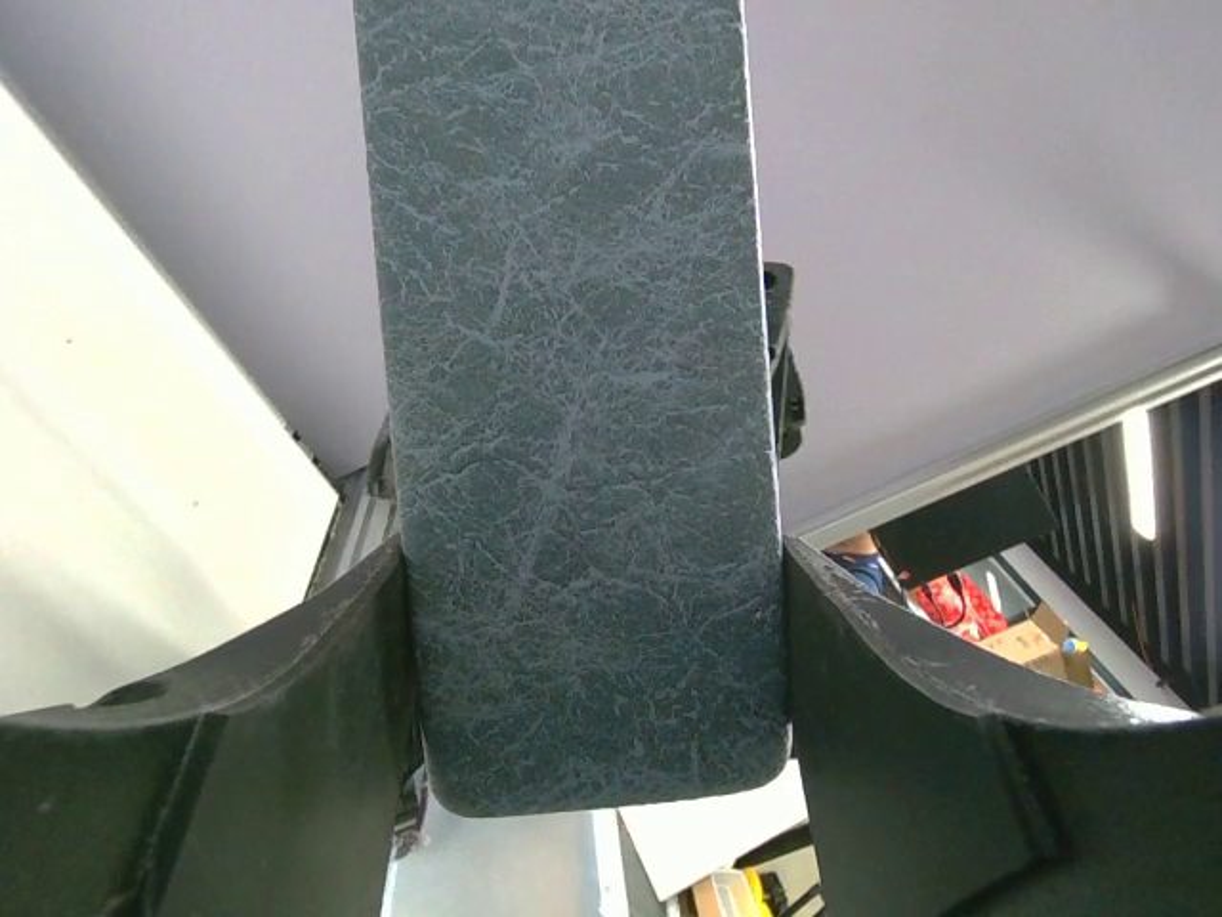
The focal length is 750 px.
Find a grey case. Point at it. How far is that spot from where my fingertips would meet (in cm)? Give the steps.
Where the fingertips would meet: at (604, 547), depth ~ 14.9 cm
Grey case: at (562, 180), depth ~ 11.7 cm
Forward = object depth - fingertip depth = 11.7 - 14.9 = -3.2 cm
Right of the fingertips ~ -0.6 cm
Down from the fingertips ~ -6.1 cm
Straight-line distance = sqrt(forward**2 + right**2 + down**2) = sqrt((-3.2)**2 + (-0.6)**2 + (-6.1)**2) = 6.9 cm
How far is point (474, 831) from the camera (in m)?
0.644
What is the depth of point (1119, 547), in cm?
377.7
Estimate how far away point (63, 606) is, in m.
0.362
